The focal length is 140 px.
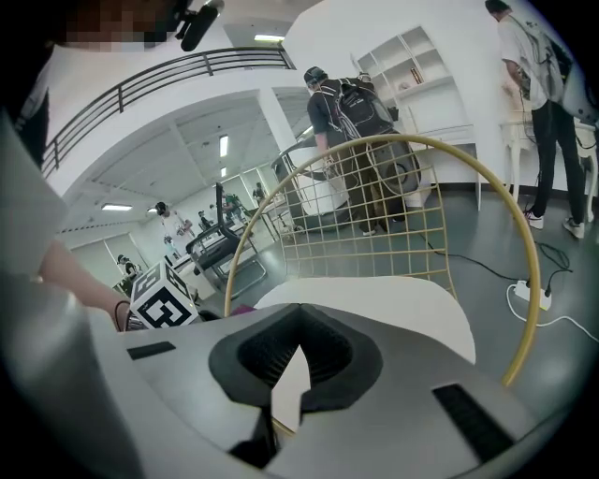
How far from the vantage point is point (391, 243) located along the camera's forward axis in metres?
1.017

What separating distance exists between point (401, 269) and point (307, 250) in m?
0.923

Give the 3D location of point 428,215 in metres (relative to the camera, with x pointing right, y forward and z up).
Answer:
(1.218, 1.081, 0.180)

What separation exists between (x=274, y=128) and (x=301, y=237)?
1811 millimetres

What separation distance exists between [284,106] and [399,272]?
13.454 feet

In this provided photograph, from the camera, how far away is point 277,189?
0.389 meters

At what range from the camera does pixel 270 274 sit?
4.626 ft

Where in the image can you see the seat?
(374, 309)

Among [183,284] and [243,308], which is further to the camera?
[243,308]

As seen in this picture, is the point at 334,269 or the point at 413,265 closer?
the point at 413,265

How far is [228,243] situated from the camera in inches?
47.63

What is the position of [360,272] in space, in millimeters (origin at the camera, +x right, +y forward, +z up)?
(425, 943, -272)

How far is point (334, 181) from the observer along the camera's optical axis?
60.30 inches

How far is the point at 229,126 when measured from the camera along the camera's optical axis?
2.714 metres

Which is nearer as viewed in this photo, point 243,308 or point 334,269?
point 243,308

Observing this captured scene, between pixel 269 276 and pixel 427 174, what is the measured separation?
2.192 meters

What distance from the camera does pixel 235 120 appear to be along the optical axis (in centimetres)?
256.9

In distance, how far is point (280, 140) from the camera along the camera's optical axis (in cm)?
204.5
